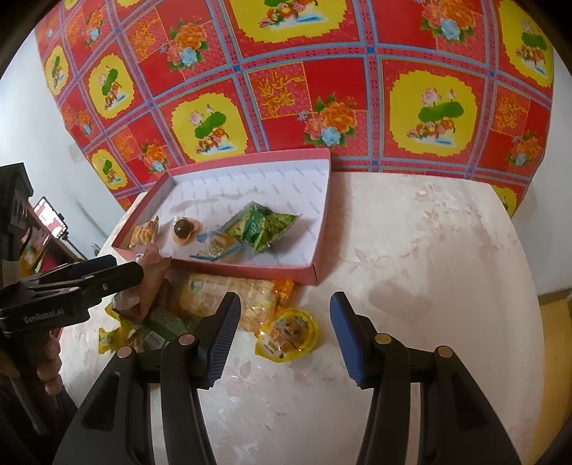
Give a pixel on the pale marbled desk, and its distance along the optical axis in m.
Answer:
(429, 286), 0.152 m

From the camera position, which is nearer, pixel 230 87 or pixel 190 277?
pixel 190 277

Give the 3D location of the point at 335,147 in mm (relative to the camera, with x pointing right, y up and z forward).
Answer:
(62, 117, 256)

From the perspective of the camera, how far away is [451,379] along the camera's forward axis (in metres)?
0.047

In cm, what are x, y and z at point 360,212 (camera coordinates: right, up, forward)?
(7.8, 2.9, 22.2)

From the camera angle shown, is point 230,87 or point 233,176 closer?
point 230,87

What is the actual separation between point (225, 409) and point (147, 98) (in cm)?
38.3

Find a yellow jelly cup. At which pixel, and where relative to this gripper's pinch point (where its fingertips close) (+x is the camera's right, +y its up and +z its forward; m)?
[290, 334], offset (0.001, -0.029, 0.012)

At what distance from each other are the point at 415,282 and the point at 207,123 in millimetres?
307

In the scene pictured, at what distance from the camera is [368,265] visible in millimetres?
181

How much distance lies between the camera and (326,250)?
20.1cm

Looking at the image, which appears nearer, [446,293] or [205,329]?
[205,329]

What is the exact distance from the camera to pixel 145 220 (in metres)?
0.295

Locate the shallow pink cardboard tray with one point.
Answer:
[320, 215]

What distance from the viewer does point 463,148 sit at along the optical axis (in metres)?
0.194

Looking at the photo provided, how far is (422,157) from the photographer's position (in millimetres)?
229

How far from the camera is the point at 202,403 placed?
0.131 m

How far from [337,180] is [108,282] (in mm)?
261

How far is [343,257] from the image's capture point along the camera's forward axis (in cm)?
19.3

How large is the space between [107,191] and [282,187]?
1.635 feet
